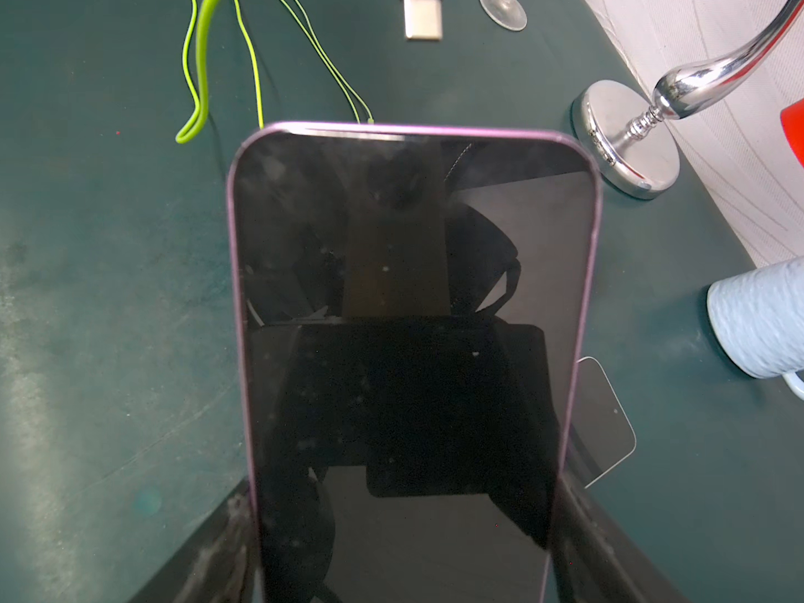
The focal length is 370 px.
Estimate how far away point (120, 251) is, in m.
0.209
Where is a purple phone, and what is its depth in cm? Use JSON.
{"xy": [413, 241], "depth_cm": 7.8}
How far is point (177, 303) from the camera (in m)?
0.211
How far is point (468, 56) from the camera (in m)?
0.417
